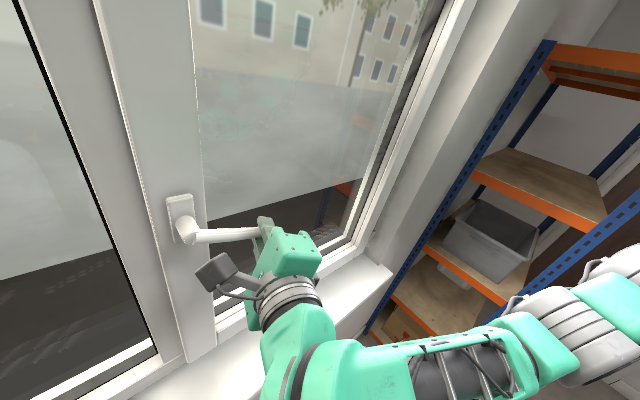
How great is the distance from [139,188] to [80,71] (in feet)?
0.389

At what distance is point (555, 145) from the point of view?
5.387ft

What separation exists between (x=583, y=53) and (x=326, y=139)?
240.9 centimetres

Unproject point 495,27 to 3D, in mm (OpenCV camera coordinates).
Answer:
(379, -373, 485)

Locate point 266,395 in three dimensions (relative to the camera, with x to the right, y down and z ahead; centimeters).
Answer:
(-3.6, 13.3, 15.2)

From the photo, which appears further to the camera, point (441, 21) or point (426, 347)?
point (441, 21)

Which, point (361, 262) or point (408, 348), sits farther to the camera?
point (361, 262)

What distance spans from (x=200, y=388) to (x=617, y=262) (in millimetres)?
789

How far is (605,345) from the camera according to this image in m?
0.266

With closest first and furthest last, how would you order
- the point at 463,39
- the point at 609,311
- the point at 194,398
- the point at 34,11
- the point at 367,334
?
1. the point at 34,11
2. the point at 609,311
3. the point at 194,398
4. the point at 463,39
5. the point at 367,334

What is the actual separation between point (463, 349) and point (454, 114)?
55.2cm

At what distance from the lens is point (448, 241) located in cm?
110.0

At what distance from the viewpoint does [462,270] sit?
1.027 metres

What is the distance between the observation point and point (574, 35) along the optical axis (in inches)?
39.66

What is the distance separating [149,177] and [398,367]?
0.293 m

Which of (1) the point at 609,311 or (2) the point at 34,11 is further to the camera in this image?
(1) the point at 609,311

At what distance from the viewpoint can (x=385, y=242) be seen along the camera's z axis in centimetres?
83.6

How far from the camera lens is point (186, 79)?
8.36 inches

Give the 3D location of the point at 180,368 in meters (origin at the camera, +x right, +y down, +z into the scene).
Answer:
(-0.313, 0.378, 0.504)

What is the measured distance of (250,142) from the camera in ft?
7.277

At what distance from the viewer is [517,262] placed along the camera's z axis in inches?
36.07

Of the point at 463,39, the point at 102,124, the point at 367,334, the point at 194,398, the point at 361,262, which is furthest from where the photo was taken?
the point at 367,334

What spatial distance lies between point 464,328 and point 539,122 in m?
1.594
